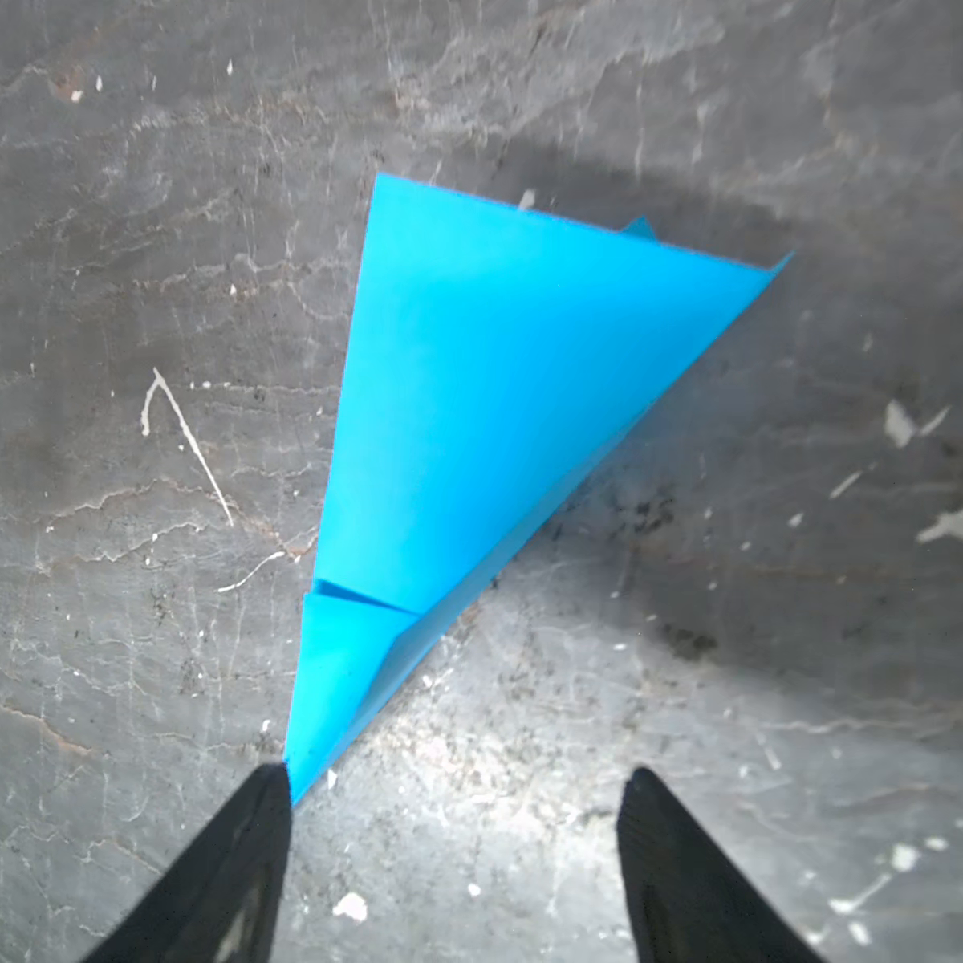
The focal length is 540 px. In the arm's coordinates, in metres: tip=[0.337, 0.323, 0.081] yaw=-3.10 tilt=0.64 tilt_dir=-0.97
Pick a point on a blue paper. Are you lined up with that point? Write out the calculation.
Blue paper: pixel (527, 326)
Where the gripper would land if it went straight down: (536, 683)
Gap right in the image ~ 0.008 m
Gap up in the image ~ 0.086 m
Image right, in the arm's axes = (cos(yaw), sin(yaw)) = (cos(-3.10), sin(-3.10)) = (-0.999, -0.042)
Image up, in the arm's axes = (-sin(yaw), cos(yaw)) = (0.042, -0.999)
Move = gap right * image right + gap up * image up = 0.008 * (-0.999, -0.042) + 0.086 * (0.042, -0.999) = (-0.004, -0.086) m
Target = tip + move = (0.337, 0.323) + (-0.004, -0.086) = (0.333, 0.237) m
Length of the move = sqrt((-0.004)**2 + (-0.086)**2) = 0.086 m
Lined up (within 0.02 m)? 0.086 >= 0.02, so no
